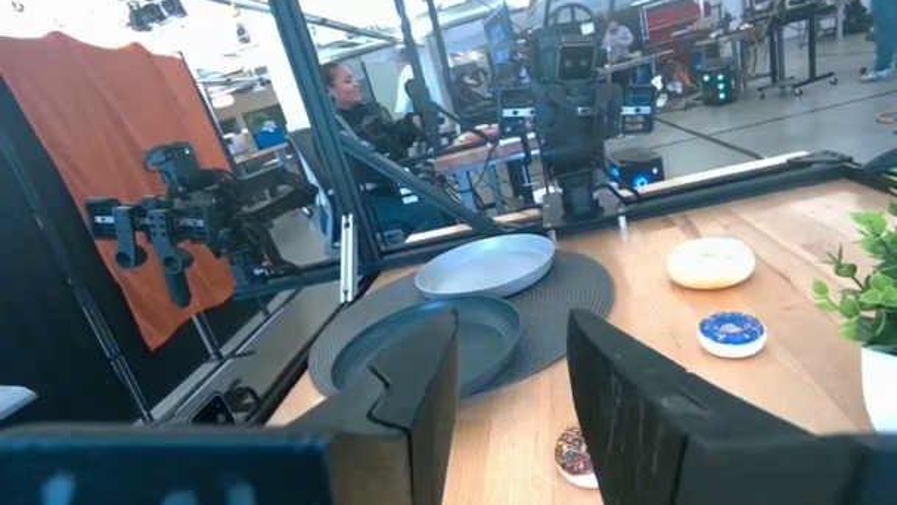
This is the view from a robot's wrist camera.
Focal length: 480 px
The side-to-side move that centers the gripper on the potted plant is 185 millimeters right.
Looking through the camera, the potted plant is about 222 millimeters away.
